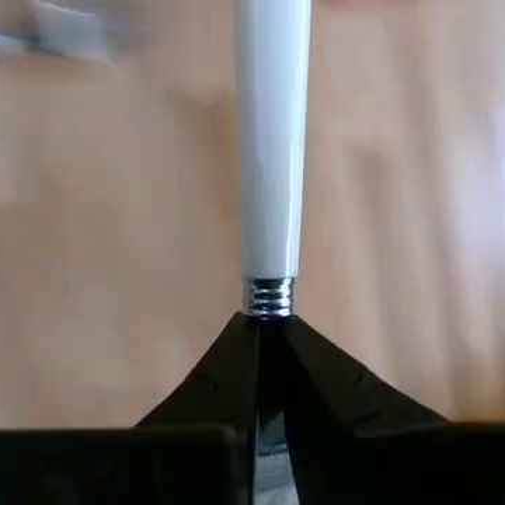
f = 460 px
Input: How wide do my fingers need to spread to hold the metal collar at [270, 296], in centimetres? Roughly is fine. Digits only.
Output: 1
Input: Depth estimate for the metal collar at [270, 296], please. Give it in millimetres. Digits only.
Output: 101
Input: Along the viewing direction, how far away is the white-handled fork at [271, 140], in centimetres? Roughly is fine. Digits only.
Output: 10
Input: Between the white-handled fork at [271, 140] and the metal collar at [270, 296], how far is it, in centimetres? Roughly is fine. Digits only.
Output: 3
